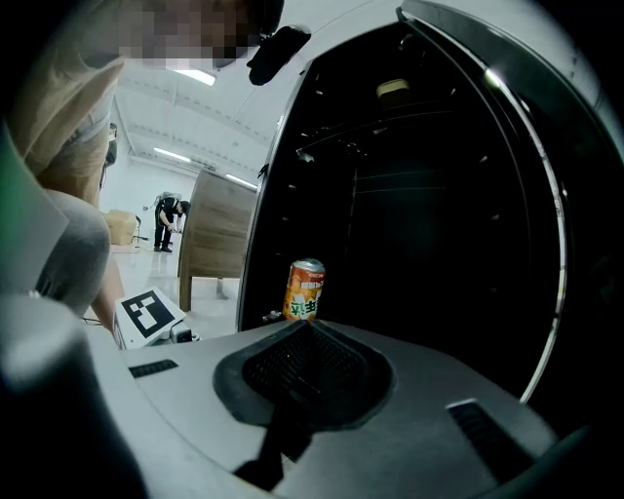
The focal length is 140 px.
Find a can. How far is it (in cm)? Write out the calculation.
Location: (306, 278)
Edge pixels: (286, 285), (321, 293)
Span in pixels = √((321 − 286)² + (293 − 285)²) = 36 px
Actual span ≈ 5.9 cm
Distance from the camera = focal length × actual span / span in pixels = 140 × 5.9 / 36 = 22.9 cm
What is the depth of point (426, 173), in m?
0.306
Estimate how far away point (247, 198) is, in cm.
85.1
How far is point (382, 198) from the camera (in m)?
0.384
